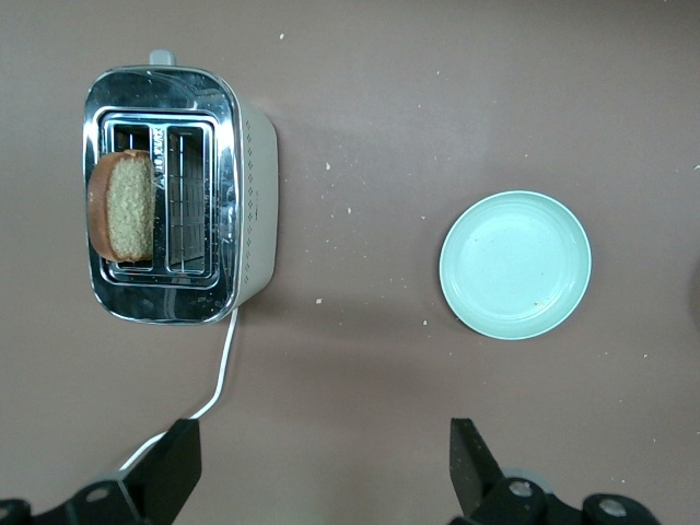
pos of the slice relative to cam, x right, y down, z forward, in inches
(-8.2, -2.8, 14.8)

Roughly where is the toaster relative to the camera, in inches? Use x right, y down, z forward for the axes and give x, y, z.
(-5.2, -4.5, 15.4)

